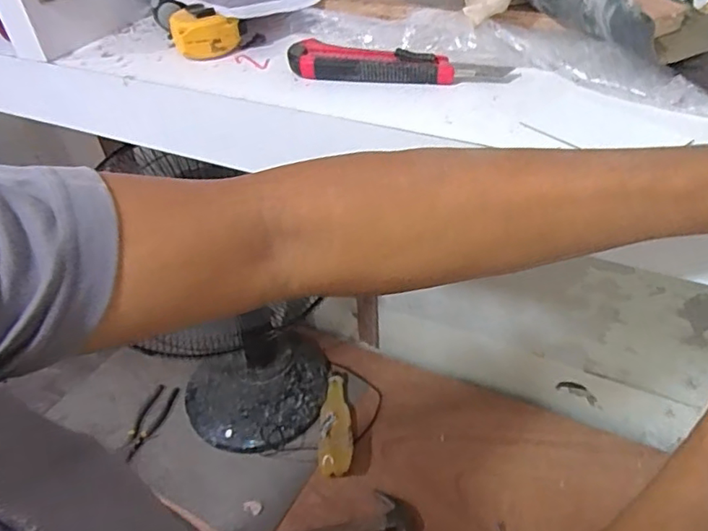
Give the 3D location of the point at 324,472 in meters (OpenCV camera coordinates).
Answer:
(-0.054, 0.372, 1.013)

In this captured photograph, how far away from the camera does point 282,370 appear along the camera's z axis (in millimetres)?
1157

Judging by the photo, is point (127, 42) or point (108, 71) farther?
point (127, 42)

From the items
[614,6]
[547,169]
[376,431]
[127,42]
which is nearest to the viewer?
[547,169]

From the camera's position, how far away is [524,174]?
28.7 cm

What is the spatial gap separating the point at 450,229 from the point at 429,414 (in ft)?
2.844

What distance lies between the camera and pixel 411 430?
3.512 feet

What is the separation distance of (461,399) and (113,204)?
3.172ft

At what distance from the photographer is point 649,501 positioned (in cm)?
31.7

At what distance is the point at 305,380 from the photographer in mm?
1146

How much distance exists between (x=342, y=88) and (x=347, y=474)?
766 mm

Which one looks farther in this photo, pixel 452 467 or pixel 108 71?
pixel 452 467

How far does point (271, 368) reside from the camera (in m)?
1.156

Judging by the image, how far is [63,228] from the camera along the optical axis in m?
0.244

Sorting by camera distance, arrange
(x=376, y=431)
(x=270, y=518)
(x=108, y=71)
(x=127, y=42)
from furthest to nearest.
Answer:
1. (x=376, y=431)
2. (x=270, y=518)
3. (x=127, y=42)
4. (x=108, y=71)

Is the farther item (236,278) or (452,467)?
(452,467)

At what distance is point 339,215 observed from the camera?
0.296 metres

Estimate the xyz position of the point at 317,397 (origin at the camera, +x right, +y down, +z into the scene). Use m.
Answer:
(-0.073, 0.264, 1.125)

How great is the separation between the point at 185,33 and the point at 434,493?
2.700 ft

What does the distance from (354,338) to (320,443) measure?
0.300 metres

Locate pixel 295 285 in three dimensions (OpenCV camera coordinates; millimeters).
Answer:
(-33, 11, 317)

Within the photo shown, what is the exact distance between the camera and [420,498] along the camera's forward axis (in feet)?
3.199

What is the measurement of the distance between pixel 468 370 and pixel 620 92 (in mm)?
815
